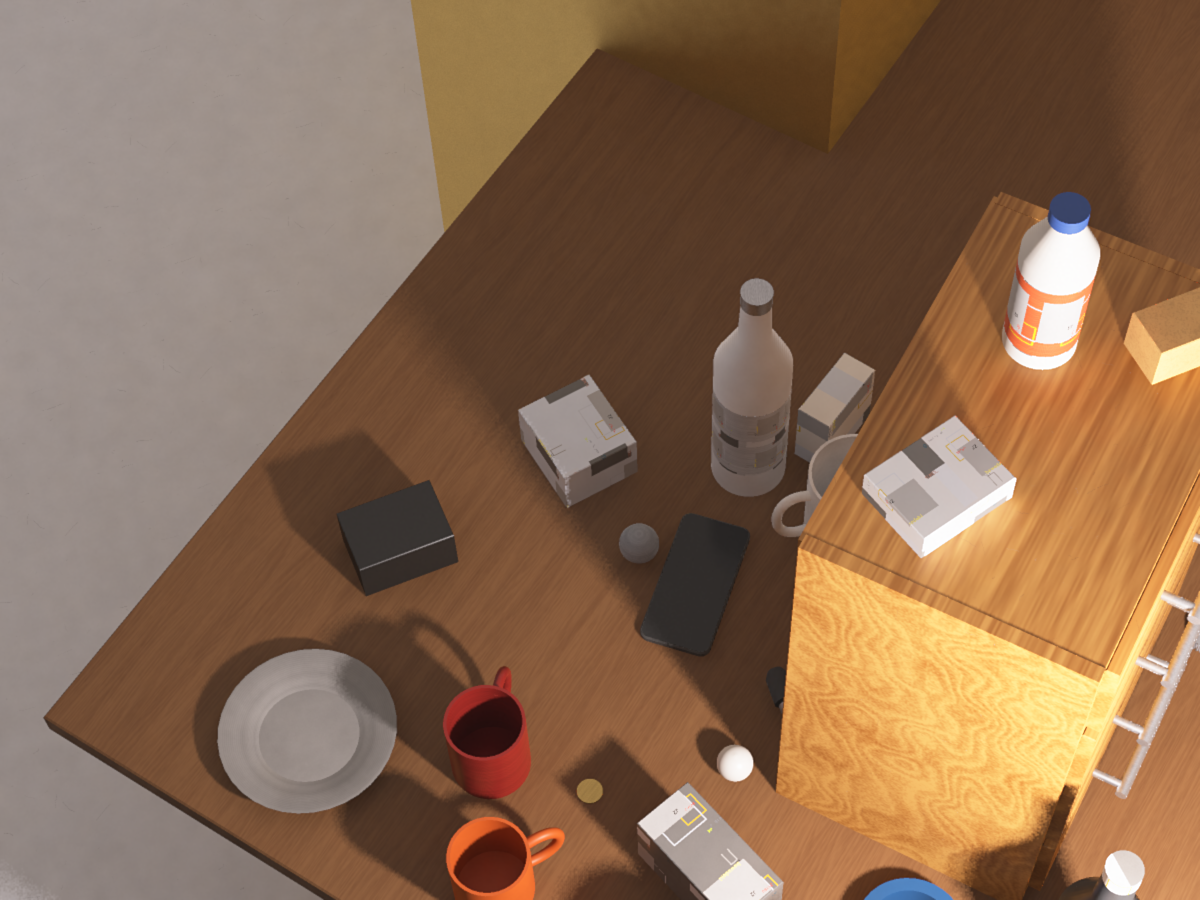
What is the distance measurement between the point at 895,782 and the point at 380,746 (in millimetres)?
497

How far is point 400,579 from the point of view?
2.230m

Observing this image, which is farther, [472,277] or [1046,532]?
[472,277]

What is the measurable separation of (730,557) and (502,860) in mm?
384

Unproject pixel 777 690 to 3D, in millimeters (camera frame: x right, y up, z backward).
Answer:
(169, -229, -2140)

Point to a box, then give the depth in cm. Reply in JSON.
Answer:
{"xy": [578, 440], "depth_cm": 225.1}

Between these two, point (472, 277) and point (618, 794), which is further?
point (472, 277)

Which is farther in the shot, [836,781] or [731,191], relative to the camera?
[731,191]

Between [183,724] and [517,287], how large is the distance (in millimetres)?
600

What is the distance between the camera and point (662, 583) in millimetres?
2220

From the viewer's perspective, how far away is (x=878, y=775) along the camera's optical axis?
1963 millimetres

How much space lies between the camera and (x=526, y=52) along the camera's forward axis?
8.827 feet

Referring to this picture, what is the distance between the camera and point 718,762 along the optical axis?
2.100 meters

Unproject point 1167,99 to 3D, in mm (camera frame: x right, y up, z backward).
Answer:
(641, 396, -2537)

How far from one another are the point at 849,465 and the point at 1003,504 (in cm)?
12.2

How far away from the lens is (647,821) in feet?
6.617

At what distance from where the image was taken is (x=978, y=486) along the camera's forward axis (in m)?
1.700

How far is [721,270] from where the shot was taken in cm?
243.0
